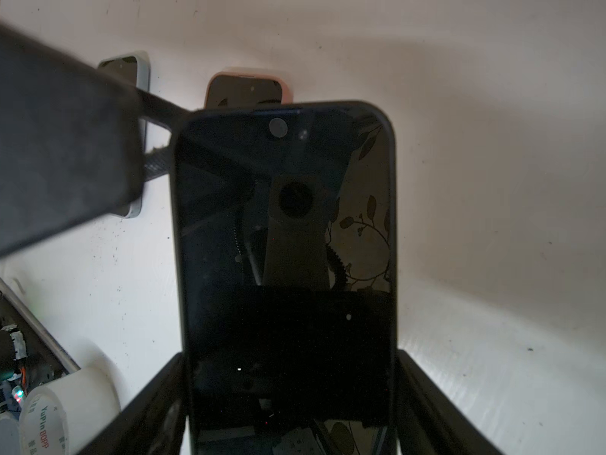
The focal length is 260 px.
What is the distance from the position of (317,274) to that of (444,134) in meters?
0.117

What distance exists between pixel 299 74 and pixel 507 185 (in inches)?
5.63

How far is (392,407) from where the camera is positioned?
0.292 ft

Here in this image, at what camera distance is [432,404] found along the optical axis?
0.071 m

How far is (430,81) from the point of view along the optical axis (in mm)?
150

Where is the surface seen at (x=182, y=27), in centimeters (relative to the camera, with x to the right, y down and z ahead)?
(-11.0, -17.0, 22.1)

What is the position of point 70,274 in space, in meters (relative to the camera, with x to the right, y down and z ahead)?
(-0.293, 0.055, 0.304)

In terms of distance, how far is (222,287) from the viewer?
0.087 m

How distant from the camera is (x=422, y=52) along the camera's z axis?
5.94 inches

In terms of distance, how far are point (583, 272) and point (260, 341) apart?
0.507ft

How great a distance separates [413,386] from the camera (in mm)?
78

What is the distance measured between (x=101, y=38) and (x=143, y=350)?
0.323 m

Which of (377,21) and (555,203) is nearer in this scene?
(555,203)

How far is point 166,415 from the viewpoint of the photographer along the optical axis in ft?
0.252

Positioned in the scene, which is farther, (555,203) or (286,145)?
(555,203)

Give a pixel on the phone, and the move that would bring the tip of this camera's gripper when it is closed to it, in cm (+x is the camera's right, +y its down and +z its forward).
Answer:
(286, 256), offset (0.1, -3.9, -0.9)

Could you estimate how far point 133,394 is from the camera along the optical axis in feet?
0.865

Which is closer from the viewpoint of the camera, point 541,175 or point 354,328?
point 354,328
